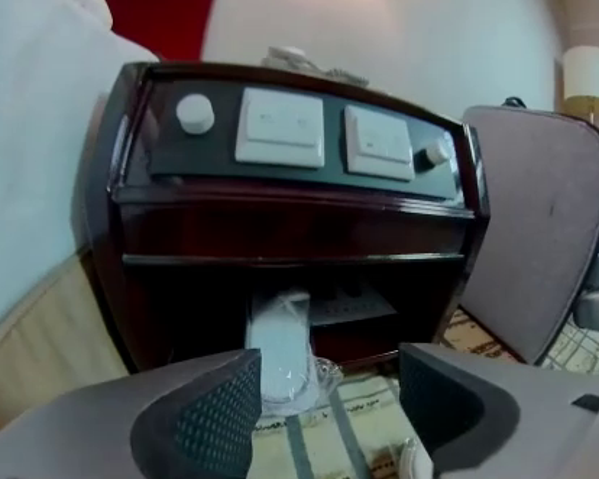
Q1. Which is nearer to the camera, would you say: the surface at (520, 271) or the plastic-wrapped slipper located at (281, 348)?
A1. Comparing the surface at (520, 271) with the plastic-wrapped slipper located at (281, 348), the nearer to the camera is the plastic-wrapped slipper located at (281, 348).

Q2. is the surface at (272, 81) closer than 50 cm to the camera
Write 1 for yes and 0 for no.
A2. 1

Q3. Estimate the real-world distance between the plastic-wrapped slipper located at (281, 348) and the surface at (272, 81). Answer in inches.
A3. The direct distance between the plastic-wrapped slipper located at (281, 348) and the surface at (272, 81) works out to 12.9 in.

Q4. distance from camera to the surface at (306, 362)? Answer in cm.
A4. The surface at (306, 362) is at a depth of 27.1 cm.

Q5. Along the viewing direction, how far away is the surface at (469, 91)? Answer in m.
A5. The surface at (469, 91) appears at a camera distance of 0.679 m.

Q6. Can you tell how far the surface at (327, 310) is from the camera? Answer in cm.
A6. From where the picture was taken, the surface at (327, 310) is about 42.8 cm away.

